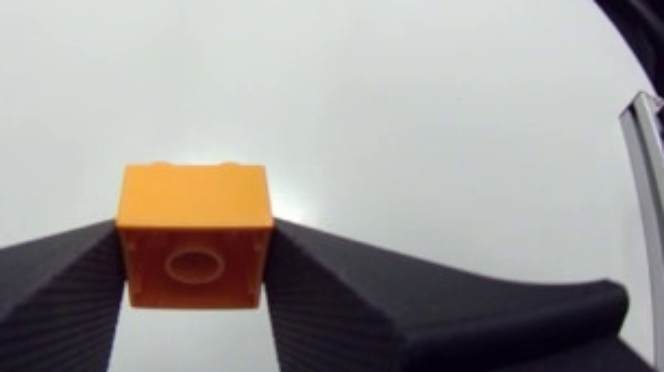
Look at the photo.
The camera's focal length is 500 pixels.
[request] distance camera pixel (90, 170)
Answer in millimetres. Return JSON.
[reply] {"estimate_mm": 223}
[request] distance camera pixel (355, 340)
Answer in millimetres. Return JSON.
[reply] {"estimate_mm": 62}
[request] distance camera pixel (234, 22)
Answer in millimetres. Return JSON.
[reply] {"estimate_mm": 326}
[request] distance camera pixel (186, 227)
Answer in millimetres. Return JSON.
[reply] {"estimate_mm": 91}
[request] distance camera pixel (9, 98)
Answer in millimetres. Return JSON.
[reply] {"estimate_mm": 226}
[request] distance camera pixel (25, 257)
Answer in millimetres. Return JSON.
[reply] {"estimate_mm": 63}
